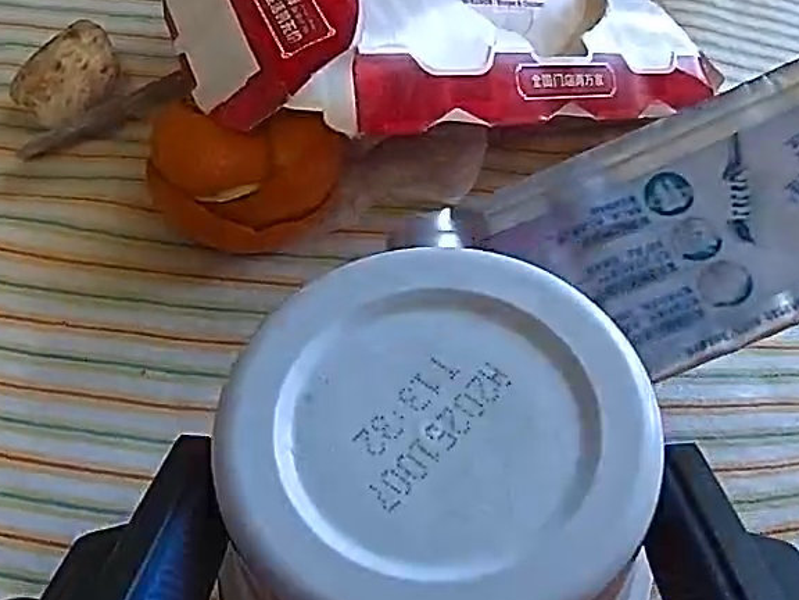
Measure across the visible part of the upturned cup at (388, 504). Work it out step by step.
True span ~ 5.1 cm
Endpoints: (220, 513), (661, 490)
Apparent span = sqrt((661 - 220)**2 + (513 - 490)**2) = 442 px
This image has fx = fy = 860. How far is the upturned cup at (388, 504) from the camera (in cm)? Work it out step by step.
Depth = focal length * true span / apparent span = 860 * 5.1 / 442 = 9.9 cm
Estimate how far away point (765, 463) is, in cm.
20.2
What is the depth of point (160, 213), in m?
0.217
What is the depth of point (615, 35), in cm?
23.8
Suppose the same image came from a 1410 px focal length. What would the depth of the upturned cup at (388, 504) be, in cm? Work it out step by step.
Depth = focal length * true span / apparent span = 1410 * 5.1 / 442 = 16.3 cm
